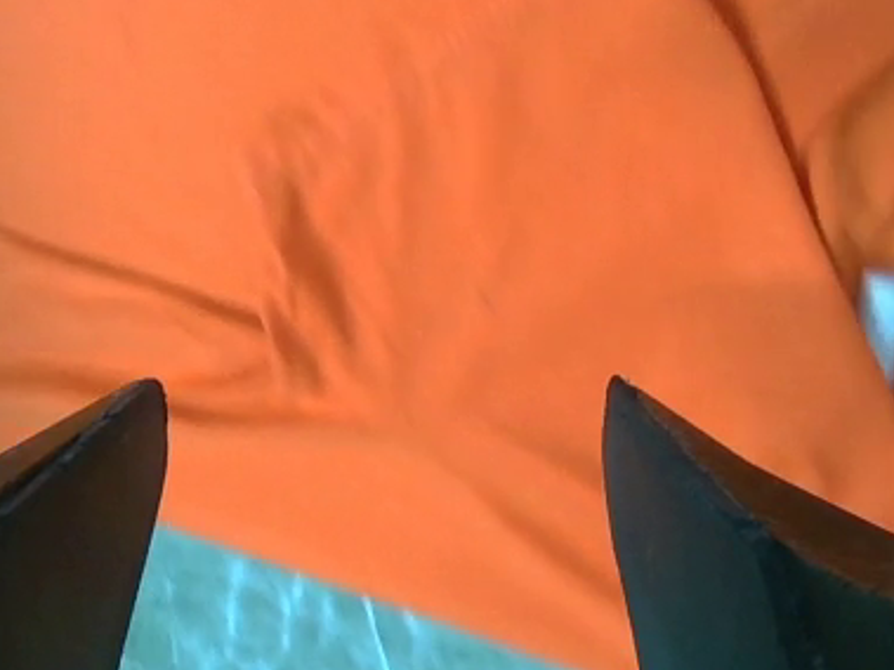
Operator: Which way, left or right, would I slide the gripper in a photo edit to move it away from the small white tag at pixel (883, 288)?
Robot: left
Operator: In the camera's view, shifting the gripper which way, left or right, would widen the sideways gap to the small white tag at pixel (883, 288)?
Robot: left
